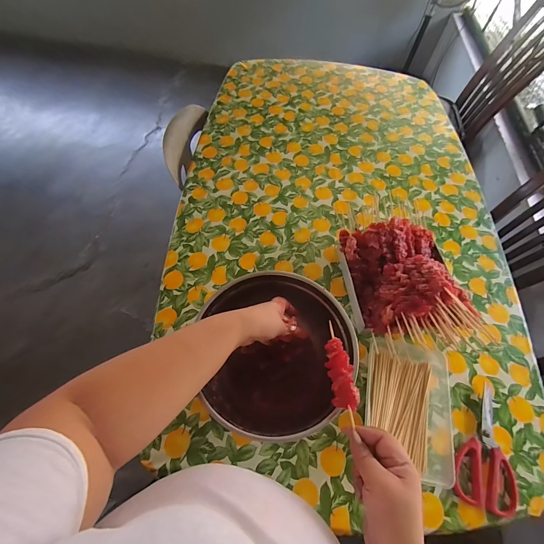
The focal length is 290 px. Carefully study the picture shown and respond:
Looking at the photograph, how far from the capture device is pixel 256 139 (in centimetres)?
93.9

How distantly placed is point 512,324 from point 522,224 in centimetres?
62.3

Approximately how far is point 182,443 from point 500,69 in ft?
6.44

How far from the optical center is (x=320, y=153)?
36.24 inches

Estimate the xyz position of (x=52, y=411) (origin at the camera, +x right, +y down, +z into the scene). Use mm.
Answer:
(-216, 137, 290)

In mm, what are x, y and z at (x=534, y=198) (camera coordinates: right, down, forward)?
(935, -262, 1051)

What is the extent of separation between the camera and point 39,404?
0.968 feet

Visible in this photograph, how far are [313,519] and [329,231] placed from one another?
600mm

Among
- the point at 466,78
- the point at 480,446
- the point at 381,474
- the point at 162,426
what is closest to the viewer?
the point at 381,474

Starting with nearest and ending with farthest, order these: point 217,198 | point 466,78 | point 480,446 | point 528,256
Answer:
point 480,446 < point 217,198 < point 528,256 < point 466,78

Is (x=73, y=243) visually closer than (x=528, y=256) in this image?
No

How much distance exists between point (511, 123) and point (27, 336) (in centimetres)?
240.8

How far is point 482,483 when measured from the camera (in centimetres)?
52.0

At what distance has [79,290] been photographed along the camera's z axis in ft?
4.78

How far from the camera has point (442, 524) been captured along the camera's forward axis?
0.50 m

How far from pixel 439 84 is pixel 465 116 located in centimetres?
57.6

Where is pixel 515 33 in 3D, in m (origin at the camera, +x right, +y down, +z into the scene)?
(1.115, -1.092, 1.349)

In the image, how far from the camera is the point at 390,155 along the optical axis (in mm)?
930

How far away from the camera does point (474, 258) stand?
2.503ft

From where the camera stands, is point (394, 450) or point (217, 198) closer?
point (394, 450)

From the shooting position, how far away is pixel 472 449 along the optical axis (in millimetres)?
539

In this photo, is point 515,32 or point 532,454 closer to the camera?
point 532,454

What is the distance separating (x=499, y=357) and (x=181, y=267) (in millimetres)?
742
